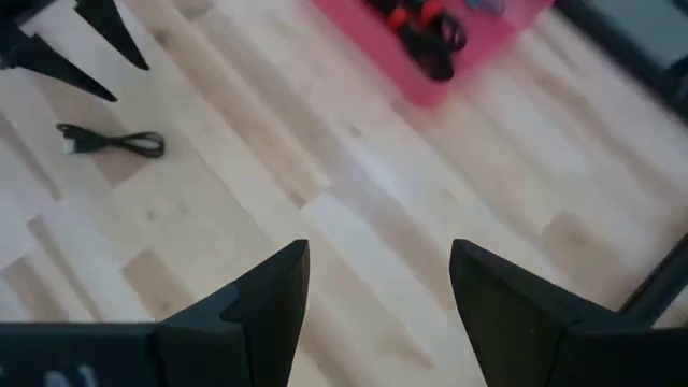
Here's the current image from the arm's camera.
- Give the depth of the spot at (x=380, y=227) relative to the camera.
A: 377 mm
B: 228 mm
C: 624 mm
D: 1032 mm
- A
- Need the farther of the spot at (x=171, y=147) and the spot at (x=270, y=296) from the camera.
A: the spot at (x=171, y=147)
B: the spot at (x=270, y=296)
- A
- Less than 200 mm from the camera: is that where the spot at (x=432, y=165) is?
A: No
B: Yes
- A
